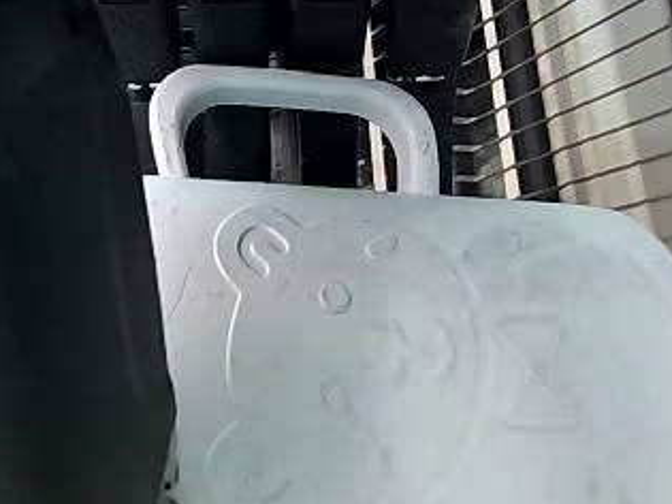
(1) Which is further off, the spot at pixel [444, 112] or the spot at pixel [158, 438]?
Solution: the spot at pixel [444, 112]
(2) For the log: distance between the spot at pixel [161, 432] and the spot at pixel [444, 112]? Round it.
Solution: 9 cm
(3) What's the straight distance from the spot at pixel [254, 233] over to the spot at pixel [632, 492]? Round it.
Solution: 7 cm
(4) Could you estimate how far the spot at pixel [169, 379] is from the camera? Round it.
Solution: 8 cm
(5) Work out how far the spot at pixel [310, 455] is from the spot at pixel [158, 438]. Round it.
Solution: 3 cm
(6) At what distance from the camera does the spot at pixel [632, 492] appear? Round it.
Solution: 10 cm
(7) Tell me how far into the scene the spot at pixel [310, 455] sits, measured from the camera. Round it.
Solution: 9 cm
